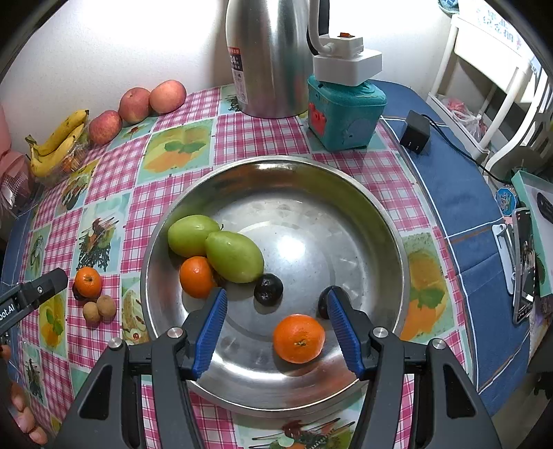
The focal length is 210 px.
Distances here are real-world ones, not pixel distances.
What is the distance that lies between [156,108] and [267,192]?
304mm

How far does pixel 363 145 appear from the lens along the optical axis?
25.1cm

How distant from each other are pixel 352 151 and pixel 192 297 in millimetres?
257

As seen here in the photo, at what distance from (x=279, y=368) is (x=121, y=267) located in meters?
0.204

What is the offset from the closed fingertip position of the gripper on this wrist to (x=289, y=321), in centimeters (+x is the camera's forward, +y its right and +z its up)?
(2.0, 0.9, -2.6)

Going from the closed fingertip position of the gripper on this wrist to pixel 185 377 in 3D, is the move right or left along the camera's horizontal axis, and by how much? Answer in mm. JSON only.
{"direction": "left", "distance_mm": 34}

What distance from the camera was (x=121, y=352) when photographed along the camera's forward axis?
5.7 centimetres

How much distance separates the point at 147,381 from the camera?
0.487 ft

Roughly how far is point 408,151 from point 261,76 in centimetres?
23.6

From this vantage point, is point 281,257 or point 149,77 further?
point 149,77

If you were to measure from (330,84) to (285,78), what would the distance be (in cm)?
8.2

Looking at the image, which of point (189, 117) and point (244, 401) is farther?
point (189, 117)

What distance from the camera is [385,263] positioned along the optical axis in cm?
16.9

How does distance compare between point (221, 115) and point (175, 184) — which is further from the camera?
point (221, 115)

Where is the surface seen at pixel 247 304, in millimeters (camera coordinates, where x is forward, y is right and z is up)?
(181, -25, -60)

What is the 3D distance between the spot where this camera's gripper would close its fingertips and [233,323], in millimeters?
71

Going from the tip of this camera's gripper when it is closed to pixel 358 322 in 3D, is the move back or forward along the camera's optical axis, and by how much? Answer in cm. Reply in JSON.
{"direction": "back", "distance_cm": 4.6}

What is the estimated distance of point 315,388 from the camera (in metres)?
0.134

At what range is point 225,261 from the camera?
0.522 ft

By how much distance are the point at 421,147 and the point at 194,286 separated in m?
0.338

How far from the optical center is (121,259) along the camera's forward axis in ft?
0.666

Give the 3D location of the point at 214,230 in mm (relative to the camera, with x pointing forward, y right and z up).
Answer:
(179, -53, 7)

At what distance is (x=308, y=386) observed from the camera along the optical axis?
139 mm

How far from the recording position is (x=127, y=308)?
0.181 m

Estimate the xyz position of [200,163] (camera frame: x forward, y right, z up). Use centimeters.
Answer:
(25.1, -9.7, 9.7)

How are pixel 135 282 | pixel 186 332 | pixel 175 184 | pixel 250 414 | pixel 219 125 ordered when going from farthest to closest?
pixel 219 125 > pixel 175 184 > pixel 135 282 > pixel 250 414 > pixel 186 332

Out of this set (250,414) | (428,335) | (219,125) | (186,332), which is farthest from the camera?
(219,125)
